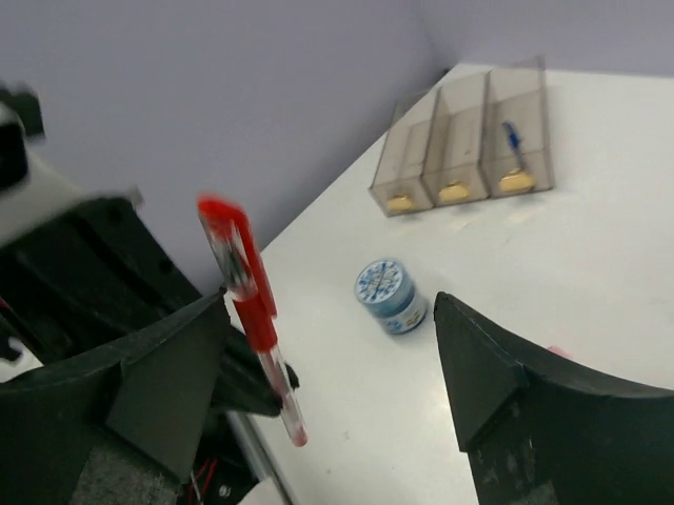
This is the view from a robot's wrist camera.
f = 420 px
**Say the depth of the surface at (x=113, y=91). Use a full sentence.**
In this image, the depth of the surface at (x=113, y=91) is roughly 57.2 cm.

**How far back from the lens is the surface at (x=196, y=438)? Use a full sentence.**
The surface at (x=196, y=438) appears at a camera distance of 12.0 cm.

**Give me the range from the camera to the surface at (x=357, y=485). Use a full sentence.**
The distance between the lens and the surface at (x=357, y=485) is 41.3 cm.

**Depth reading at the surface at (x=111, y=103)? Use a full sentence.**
The photo places the surface at (x=111, y=103) at a depth of 57.7 cm.

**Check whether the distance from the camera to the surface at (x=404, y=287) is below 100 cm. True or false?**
true

